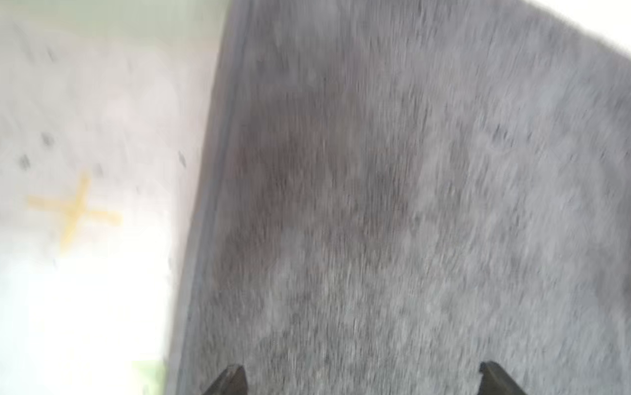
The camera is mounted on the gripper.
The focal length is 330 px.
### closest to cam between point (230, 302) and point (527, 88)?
point (230, 302)

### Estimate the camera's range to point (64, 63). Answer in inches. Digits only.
6.3

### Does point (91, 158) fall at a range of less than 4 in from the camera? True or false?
False

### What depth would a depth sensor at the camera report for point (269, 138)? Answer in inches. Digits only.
7.0

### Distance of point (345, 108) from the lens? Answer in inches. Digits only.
7.2

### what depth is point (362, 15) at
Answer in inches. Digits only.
7.3

